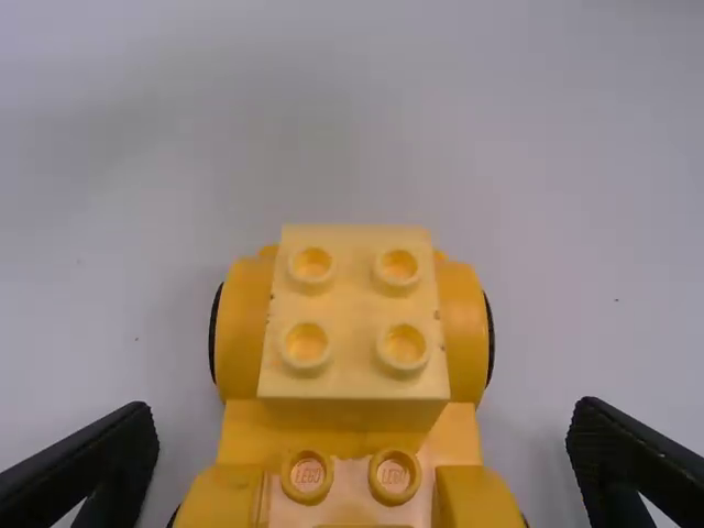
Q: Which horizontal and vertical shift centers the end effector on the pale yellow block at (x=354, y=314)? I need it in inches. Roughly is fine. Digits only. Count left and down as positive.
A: 0, -1
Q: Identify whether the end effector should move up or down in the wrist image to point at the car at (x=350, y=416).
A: up
